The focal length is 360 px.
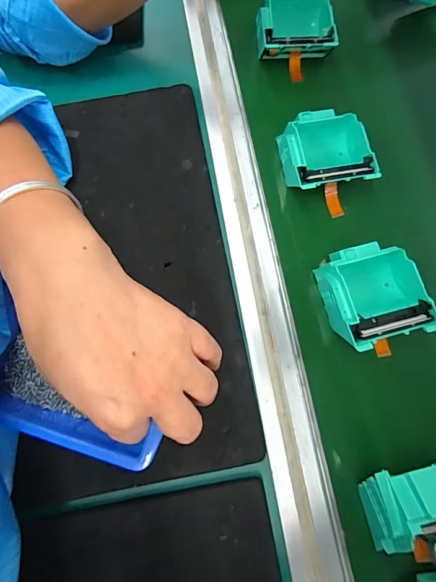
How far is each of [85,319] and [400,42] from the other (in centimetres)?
45.2

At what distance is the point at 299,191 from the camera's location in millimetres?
346

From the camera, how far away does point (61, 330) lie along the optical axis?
7.84 inches

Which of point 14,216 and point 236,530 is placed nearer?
point 14,216

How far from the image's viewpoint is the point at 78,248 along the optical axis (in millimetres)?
200

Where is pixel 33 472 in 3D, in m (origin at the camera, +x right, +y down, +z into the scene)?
(-0.139, 0.129, 0.293)

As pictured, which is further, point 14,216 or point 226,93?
point 226,93

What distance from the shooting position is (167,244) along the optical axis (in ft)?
1.043

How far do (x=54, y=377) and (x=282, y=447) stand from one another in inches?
7.48

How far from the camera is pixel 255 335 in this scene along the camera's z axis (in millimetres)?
320

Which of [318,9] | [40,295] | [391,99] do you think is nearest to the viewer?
[40,295]

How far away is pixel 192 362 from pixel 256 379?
0.093 meters

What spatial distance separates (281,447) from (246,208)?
0.202 metres

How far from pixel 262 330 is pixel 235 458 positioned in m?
0.098

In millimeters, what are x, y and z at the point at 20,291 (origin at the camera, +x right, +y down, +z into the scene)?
(-108, -3, 195)

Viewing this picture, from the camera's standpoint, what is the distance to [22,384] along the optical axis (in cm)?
28.7

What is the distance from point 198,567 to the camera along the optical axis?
297mm

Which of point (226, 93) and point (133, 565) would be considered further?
point (226, 93)

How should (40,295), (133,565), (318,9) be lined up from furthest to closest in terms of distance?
(318,9)
(133,565)
(40,295)

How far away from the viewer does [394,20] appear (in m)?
0.383

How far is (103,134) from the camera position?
0.331m

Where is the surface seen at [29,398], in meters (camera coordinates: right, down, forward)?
(-0.142, 0.075, 0.284)

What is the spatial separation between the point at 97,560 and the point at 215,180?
1.016 feet
